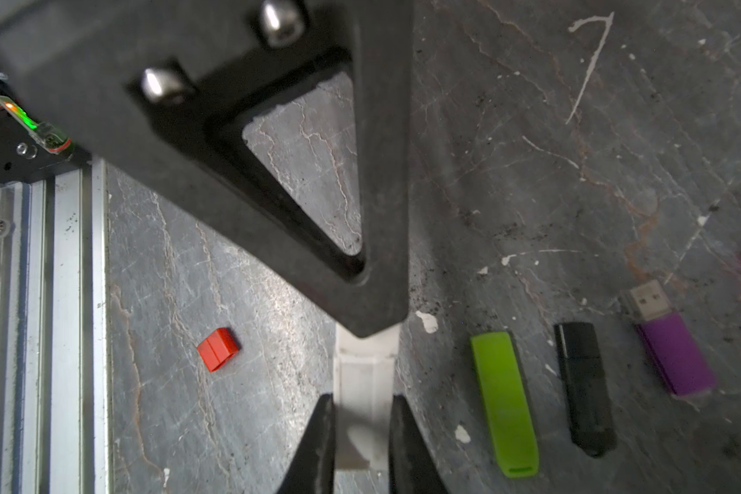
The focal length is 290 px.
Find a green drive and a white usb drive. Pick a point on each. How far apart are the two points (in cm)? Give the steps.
Green drive: at (505, 402), depth ≈ 13.7 cm
White usb drive: at (363, 378), depth ≈ 8.8 cm
Offset in the image plane ≈ 7.3 cm
Depth offset = 13.7 - 8.8 = 4.9 cm
Straight-line distance = √(offset in the image plane² + depth offset²) = √(7.3² + 4.9²) = 8.8 cm
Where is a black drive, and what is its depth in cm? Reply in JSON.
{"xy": [584, 386], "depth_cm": 13.5}
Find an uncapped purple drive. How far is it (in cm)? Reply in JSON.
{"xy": [673, 354], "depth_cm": 13.2}
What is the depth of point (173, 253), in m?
0.19
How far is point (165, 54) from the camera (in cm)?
4.7
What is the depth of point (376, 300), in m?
0.07
